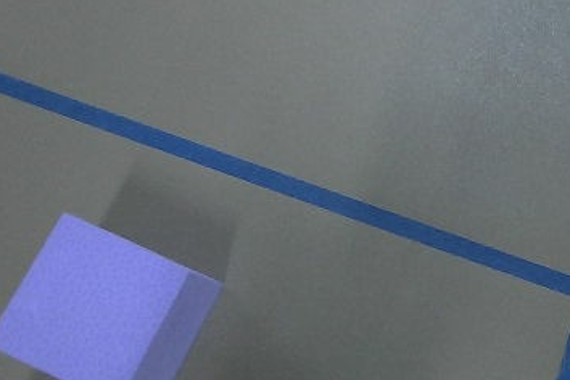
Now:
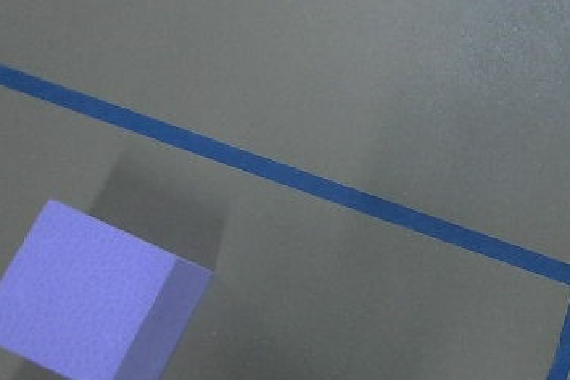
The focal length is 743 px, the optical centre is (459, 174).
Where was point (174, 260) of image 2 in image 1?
[186, 272]
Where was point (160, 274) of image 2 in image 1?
[172, 287]
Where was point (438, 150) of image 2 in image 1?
[446, 164]
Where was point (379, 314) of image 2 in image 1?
[386, 326]
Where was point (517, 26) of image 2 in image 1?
[524, 41]
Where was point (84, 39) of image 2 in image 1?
[96, 53]
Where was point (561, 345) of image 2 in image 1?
[566, 357]
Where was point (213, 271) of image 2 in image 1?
[223, 283]
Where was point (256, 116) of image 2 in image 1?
[266, 130]
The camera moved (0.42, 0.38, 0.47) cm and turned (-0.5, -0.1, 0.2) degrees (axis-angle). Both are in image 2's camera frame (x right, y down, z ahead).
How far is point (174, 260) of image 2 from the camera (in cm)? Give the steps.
In image 1: (186, 272)
Lens distortion: small
With the camera's turn undone = (186, 272) rotated by (0.5, 0.1, -0.2) degrees = (188, 266)
Shift in x = 188 - 174 = 14 px
Pixels from centre = 188 - 459 = -271 px
Depth = (focal length * move right - pixels from centre * move ahead) / shift = (743 * 0.42 - (-271) * 0.47) / 14 = (312.06 - (-127.37)) / 14 = 439.43 / 14 = 31.4 cm
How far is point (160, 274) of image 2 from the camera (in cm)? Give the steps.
In image 1: (172, 287)
Lens distortion: small
With the camera's turn undone = (172, 287) rotated by (0.5, 0.1, -0.2) degrees = (174, 281)
Shift in x = 174 - 160 = 14 px
Pixels from centre = 174 - 459 = -285 px
Depth = (focal length * move right - pixels from centre * move ahead) / shift = (743 * 0.42 - (-285) * 0.47) / 14 = (312.06 - (-133.95)) / 14 = 446.01 / 14 = 31.9 cm
